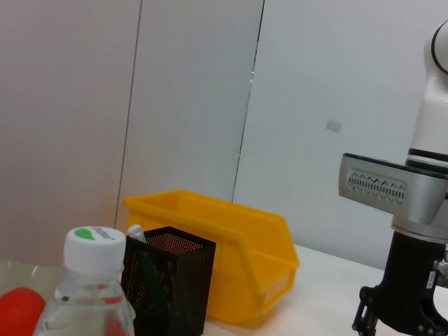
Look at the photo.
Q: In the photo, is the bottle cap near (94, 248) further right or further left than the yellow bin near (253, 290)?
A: Left
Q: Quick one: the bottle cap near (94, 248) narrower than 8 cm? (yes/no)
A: Yes
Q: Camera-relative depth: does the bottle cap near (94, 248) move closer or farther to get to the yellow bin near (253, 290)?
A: Farther
